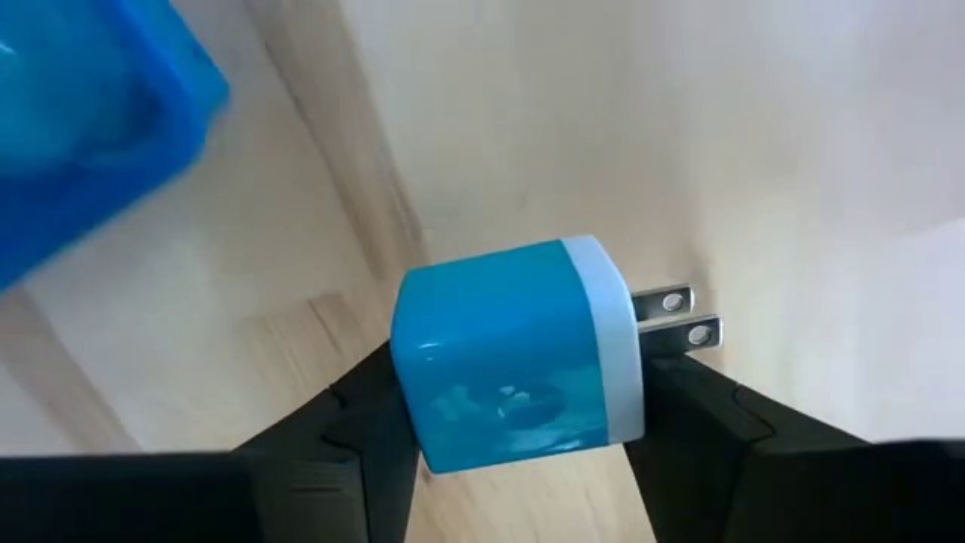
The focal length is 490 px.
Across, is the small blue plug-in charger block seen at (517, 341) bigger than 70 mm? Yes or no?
No.
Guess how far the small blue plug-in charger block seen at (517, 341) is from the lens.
Roughly 81 mm.
